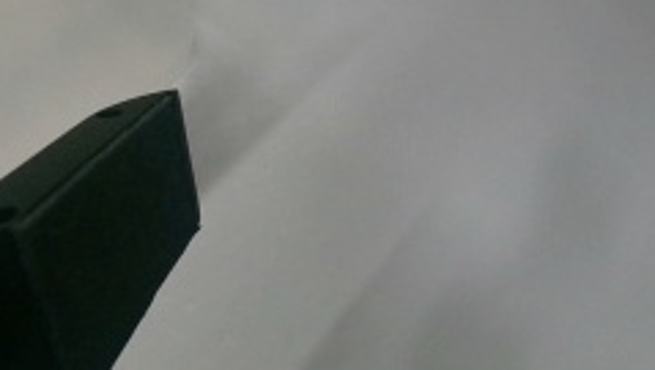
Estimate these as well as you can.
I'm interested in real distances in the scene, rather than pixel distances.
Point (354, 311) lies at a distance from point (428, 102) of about 6.4 centimeters.
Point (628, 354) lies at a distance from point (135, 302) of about 10.5 centimeters.
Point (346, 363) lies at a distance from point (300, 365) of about 1.1 centimeters.
